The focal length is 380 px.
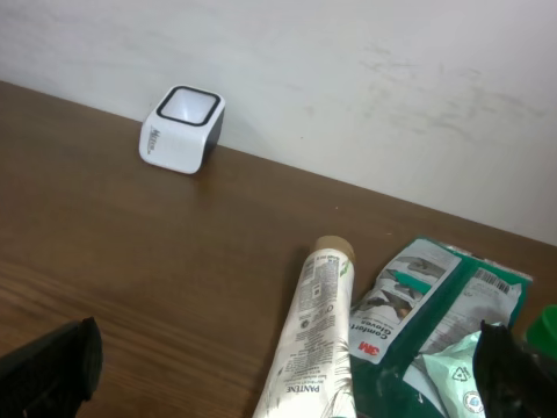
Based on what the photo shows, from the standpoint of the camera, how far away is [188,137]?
0.503 metres

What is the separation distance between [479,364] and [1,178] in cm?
49.2

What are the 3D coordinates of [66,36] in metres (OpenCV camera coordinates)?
(-0.350, -0.285, 0.615)

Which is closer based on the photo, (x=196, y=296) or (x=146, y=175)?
(x=196, y=296)

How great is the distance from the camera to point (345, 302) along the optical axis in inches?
11.92

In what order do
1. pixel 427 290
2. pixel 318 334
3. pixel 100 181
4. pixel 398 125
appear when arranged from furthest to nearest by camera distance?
pixel 398 125
pixel 100 181
pixel 427 290
pixel 318 334

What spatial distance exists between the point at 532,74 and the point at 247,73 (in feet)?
1.308

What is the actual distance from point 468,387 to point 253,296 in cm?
18.4

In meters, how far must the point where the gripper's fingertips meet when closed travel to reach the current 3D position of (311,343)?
0.186

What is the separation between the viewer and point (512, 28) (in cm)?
48.4

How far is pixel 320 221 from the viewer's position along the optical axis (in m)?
0.497

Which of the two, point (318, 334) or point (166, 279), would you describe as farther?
point (166, 279)

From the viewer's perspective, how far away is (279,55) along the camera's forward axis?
559 mm

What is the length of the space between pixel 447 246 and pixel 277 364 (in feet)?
1.022

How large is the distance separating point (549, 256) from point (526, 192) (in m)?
0.102

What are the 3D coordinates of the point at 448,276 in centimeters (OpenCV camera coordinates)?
(18.3, 7.3, 40.4)

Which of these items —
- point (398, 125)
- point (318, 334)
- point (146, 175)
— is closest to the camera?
point (318, 334)

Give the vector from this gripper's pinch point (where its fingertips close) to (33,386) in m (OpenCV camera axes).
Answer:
(-0.048, 0.000, -0.022)

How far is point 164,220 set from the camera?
42.1 cm

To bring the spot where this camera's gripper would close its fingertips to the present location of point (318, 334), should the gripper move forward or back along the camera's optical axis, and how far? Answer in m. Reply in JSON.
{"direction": "forward", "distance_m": 0.178}

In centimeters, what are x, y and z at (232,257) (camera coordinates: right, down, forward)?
(-4.8, 5.0, 39.3)

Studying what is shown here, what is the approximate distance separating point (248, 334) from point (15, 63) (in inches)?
26.19

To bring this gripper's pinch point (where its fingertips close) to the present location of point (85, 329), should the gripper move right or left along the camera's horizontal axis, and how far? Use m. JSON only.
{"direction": "left", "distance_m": 0.047}

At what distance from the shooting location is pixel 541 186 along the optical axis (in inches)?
22.24

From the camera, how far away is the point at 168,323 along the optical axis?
11.89 inches

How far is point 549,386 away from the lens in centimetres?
6.7

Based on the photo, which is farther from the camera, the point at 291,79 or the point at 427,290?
the point at 291,79
